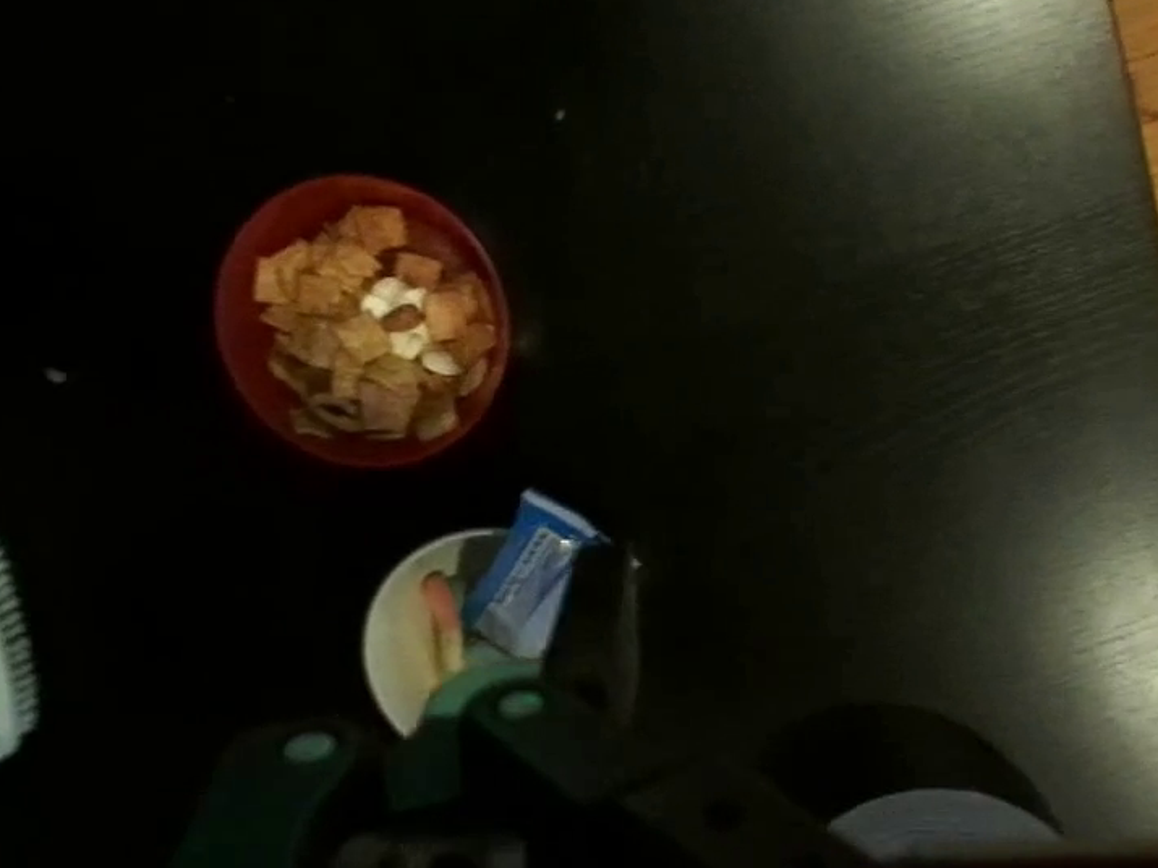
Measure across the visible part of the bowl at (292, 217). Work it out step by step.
Actual size ≈ 12.2 cm
Opposite edges: (293, 186), (429, 457)
Apparent size = √((429 − 293)² + (457 − 186)²) = 303 px
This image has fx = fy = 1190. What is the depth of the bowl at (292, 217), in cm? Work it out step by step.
Distance from the camera = focal length × actual size ÷ apparent size = 1190 × 12.2 ÷ 303 = 47.9 cm
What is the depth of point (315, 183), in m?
0.47
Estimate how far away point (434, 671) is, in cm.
54.3
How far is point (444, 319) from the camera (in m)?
0.50
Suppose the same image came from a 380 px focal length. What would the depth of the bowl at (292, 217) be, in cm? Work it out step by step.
Distance from the camera = focal length × actual size ÷ apparent size = 380 × 12.2 ÷ 303 = 15.3 cm
